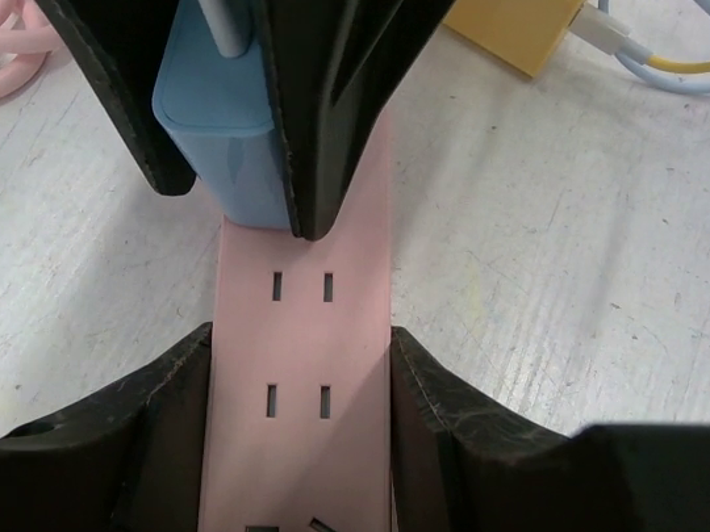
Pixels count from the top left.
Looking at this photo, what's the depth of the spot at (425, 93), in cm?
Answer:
18.1 cm.
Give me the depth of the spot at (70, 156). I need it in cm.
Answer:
16.5 cm.
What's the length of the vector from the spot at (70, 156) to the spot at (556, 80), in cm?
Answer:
16.8 cm.
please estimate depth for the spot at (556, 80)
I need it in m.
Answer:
0.186 m.
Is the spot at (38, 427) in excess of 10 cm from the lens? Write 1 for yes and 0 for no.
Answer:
0
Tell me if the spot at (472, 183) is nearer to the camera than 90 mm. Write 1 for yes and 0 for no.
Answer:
0
